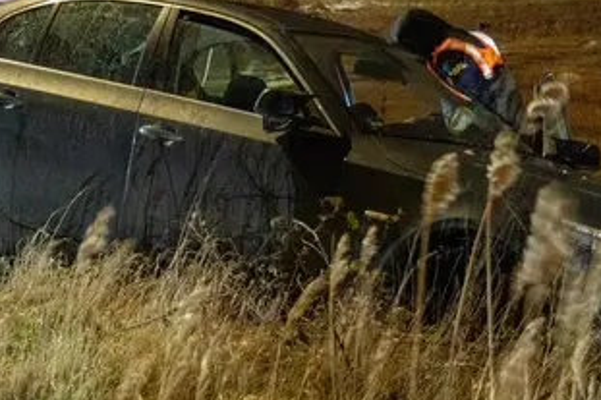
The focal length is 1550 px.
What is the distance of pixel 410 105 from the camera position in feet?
22.2

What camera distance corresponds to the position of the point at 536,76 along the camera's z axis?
59.1ft

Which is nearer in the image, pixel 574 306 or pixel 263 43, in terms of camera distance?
pixel 574 306

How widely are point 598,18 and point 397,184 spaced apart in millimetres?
19948

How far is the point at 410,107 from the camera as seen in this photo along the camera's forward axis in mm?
6768

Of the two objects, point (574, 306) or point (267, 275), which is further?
point (267, 275)

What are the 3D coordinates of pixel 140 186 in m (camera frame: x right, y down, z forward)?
(-0.68, -0.06, 6.49)

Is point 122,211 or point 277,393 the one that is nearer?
point 277,393

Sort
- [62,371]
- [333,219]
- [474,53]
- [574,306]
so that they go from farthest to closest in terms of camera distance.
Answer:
[474,53], [333,219], [62,371], [574,306]

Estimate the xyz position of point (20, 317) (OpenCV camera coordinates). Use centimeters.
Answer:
(-103, 44, 568)

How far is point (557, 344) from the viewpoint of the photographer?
475 cm

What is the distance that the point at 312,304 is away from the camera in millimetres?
6117

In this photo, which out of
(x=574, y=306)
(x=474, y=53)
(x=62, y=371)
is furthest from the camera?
(x=474, y=53)

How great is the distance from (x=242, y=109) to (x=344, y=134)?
500 millimetres

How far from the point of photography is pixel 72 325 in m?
5.42

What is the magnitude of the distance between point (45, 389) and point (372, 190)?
5.63ft

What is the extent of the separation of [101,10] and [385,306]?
2.24 metres

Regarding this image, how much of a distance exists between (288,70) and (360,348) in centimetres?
184

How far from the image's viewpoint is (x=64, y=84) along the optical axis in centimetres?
689

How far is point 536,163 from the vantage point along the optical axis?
20.7ft

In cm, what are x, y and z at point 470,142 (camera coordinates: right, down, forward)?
(71, -24, 653)

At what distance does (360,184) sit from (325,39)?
104 centimetres

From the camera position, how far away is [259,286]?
5958mm
